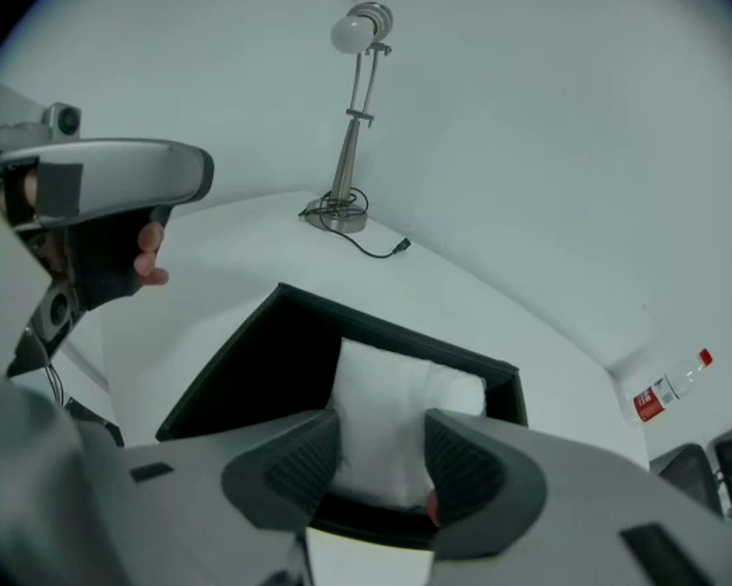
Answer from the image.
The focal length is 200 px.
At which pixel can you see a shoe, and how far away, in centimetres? The camera can't see the shoe from here.
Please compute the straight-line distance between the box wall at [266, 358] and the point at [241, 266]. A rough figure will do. Around 22 cm.
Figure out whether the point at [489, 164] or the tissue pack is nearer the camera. the tissue pack
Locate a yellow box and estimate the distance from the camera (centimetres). I don't see a yellow box.
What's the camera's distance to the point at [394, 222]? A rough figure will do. 55 cm.
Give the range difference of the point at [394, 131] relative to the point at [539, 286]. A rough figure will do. Close to 8 cm.
